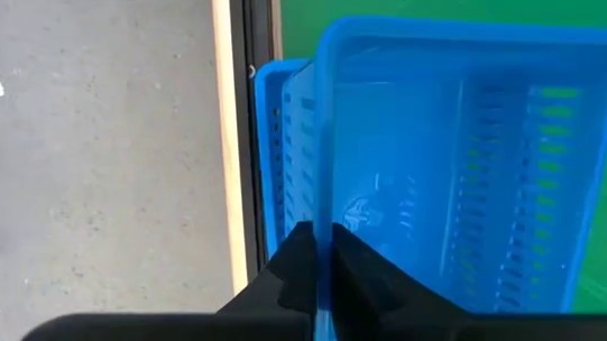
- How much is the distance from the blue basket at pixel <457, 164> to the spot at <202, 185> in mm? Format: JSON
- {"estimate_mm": 972}
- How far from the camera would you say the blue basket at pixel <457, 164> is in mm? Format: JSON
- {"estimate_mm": 175}
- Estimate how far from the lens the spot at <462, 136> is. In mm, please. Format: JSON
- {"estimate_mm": 171}
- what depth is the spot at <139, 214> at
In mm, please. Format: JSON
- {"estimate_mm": 1095}
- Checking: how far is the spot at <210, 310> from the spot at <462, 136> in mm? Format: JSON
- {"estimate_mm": 1142}
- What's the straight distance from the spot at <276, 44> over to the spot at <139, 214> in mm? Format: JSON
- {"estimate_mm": 1047}
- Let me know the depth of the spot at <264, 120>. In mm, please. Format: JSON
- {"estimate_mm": 145}
